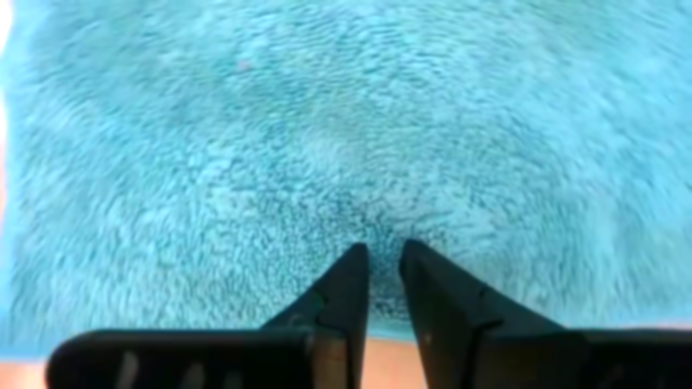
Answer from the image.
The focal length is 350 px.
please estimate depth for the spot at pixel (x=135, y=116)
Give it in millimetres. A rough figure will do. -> 113
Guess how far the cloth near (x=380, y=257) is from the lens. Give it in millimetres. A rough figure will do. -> 106
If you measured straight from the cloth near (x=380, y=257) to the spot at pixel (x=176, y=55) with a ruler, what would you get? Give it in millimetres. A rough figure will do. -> 92
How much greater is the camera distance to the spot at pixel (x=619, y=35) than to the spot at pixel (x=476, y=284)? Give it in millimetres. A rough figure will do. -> 28
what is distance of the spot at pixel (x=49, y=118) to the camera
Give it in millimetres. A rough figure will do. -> 114
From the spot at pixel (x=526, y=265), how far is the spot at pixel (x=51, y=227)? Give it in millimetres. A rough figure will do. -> 150
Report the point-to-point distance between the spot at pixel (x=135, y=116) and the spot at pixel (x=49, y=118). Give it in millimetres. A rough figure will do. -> 29
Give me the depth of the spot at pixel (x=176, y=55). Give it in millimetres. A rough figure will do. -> 112
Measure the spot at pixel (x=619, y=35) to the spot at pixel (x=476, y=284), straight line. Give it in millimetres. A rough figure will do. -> 90
